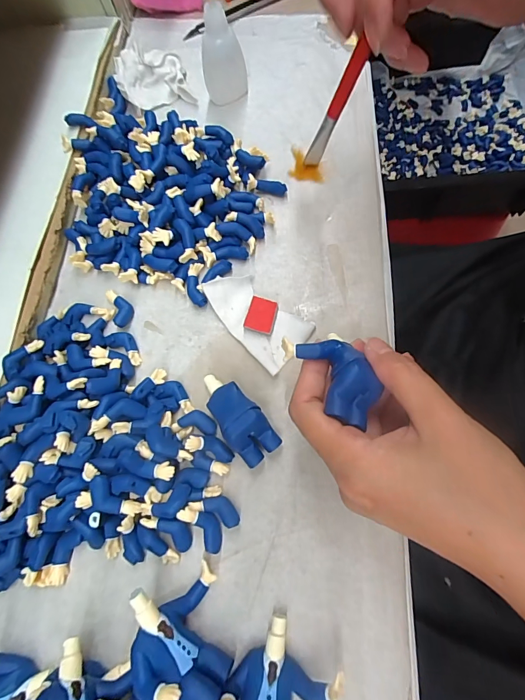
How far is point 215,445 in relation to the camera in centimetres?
21.7

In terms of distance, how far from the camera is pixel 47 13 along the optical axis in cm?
32.1

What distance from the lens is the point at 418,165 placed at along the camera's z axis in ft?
1.756

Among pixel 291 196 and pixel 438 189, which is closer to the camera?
pixel 291 196

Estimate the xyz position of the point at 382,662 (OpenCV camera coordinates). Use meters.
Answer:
(0.057, 0.146, 0.186)

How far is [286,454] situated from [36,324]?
0.589 feet

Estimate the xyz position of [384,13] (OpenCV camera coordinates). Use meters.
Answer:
(0.048, -0.132, 0.138)

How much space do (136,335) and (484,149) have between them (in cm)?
58.2

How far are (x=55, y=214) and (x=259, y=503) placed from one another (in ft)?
0.771

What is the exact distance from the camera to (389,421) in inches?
7.76

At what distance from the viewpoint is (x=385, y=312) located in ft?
0.778

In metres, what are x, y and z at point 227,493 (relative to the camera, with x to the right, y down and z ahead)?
(-0.019, 0.078, 0.215)

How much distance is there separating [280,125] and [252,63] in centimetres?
7.7

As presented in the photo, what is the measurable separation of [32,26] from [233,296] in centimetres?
32.6

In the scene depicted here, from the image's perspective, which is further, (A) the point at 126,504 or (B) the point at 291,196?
(B) the point at 291,196

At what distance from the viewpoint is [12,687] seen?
0.187 m

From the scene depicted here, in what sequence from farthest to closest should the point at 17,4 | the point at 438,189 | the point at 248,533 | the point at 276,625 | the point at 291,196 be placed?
the point at 438,189
the point at 17,4
the point at 291,196
the point at 248,533
the point at 276,625

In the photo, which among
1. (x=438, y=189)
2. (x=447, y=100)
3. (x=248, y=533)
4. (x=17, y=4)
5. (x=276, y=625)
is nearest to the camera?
(x=276, y=625)

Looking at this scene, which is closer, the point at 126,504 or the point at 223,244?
the point at 126,504

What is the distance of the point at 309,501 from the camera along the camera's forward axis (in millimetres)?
208

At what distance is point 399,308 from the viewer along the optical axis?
0.353 meters

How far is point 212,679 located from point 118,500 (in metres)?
0.089

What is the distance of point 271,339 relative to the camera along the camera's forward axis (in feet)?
0.779
